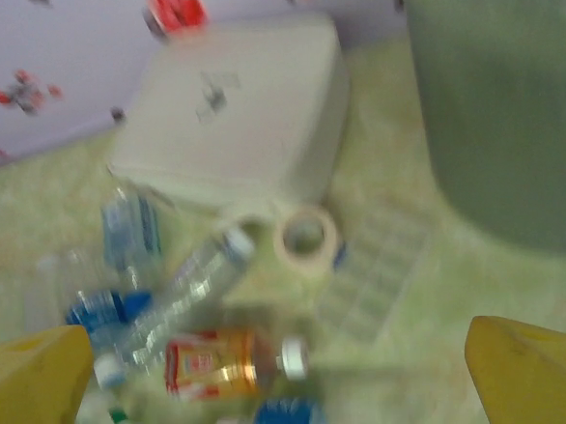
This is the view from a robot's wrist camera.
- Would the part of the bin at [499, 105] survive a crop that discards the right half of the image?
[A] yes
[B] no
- [B]
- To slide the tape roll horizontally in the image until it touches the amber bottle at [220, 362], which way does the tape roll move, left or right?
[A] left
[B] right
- [A]
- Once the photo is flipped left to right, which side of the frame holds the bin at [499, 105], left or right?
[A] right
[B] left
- [B]
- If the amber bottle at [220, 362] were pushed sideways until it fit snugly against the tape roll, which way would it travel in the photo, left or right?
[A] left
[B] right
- [B]
